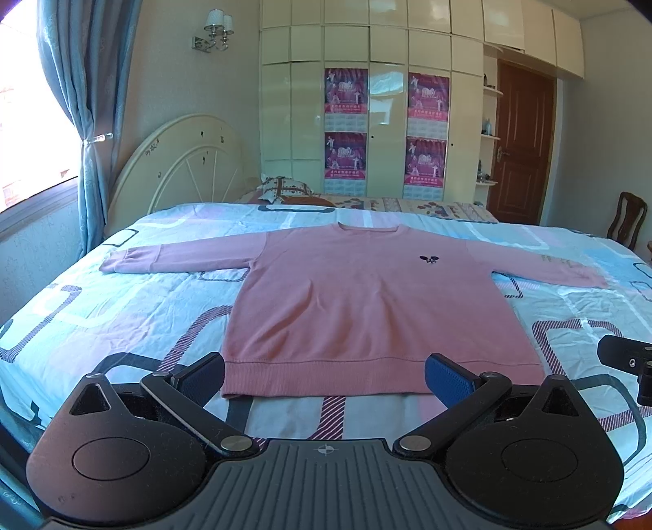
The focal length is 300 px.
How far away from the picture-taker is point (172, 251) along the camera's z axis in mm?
676

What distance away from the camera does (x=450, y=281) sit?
0.57 meters

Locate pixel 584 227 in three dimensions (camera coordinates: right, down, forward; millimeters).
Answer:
(2748, -602, 2376)

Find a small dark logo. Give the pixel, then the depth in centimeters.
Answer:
(429, 260), 65.6 centimeters

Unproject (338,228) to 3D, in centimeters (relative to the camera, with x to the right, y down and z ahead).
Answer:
(2.6, -14.4, 79.8)

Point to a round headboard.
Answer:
[183,163]

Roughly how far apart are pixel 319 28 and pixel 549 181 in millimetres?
3110

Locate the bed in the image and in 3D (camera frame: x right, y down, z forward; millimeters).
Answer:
(122, 310), at (-376, 49, 463)

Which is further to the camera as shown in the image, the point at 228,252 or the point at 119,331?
the point at 228,252

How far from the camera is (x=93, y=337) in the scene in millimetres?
392

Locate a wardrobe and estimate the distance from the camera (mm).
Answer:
(371, 101), 2383 mm

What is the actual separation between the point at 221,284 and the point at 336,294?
22.0 cm

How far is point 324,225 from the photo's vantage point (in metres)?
0.82

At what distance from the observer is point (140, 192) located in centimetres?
108.1

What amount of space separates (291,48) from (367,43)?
27.17 inches

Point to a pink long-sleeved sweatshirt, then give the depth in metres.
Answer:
(367, 302), 0.512 metres

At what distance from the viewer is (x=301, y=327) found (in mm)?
453

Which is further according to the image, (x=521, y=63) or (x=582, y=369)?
(x=521, y=63)

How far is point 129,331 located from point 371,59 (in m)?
2.80

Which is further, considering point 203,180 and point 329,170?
point 329,170

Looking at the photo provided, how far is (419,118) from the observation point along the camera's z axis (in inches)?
95.02

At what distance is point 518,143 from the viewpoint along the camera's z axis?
9.060 ft
